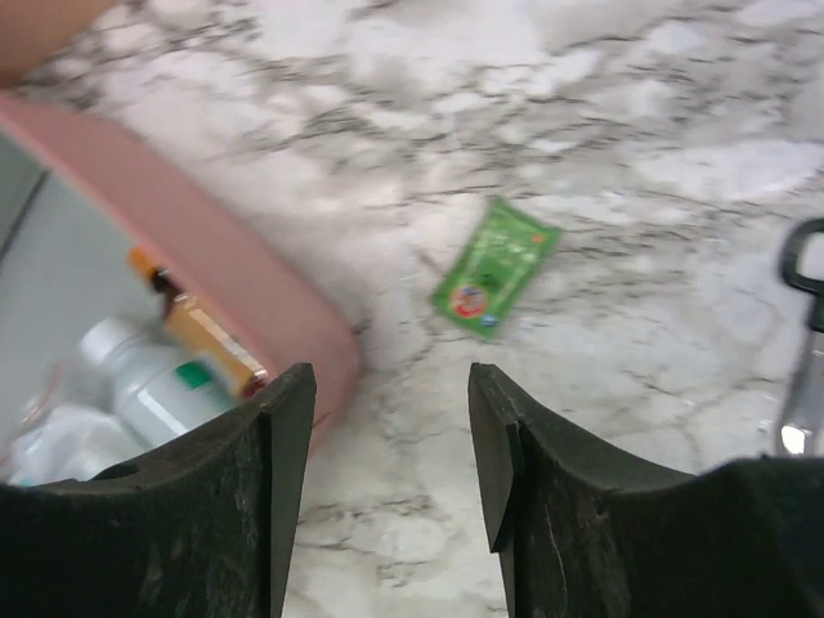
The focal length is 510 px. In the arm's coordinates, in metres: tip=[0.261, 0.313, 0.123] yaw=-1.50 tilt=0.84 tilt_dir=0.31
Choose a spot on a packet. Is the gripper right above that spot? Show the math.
Packet: at (510, 243)
Spot straight below the gripper: (451, 333)
Gap right in the image: about 0.029 m
Gap up in the image: about 0.043 m
Image right, in the arm's axes = (cos(yaw), sin(yaw)) = (cos(-1.50), sin(-1.50)) = (0.071, -0.997)
Image up, in the arm's axes = (-sin(yaw), cos(yaw)) = (0.997, 0.071)
Move = gap right * image right + gap up * image up = 0.029 * (0.071, -0.997) + 0.043 * (0.997, 0.071) = (0.045, -0.026) m
New position = tip + move = (0.261, 0.313) + (0.045, -0.026) = (0.306, 0.287) m
Length of the move = sqrt(0.045^2 + (-0.026)^2) = 0.052 m
Lined up (within 0.02 m)? 0.052 >= 0.02, so no
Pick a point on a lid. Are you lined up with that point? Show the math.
Lid: at (110, 334)
Spot straight below the gripper: (451, 333)
Gap right in the image: about -0.160 m
Gap up in the image: about 0.001 m
Image right, in the arm's axes = (cos(yaw), sin(yaw)) = (cos(-1.50), sin(-1.50)) = (0.071, -0.997)
Image up, in the arm's axes = (-sin(yaw), cos(yaw)) = (0.997, 0.071)
Move = gap right * image right + gap up * image up = -0.160 * (0.071, -0.997) + 0.001 * (0.997, 0.071) = (-0.010, 0.160) m
New position = tip + move = (0.261, 0.313) + (-0.010, 0.160) = (0.251, 0.473) m
Length of the move = sqrt((-0.010)^2 + 0.160^2) = 0.160 m
Lined up (within 0.02 m)? 0.160 >= 0.02, so no
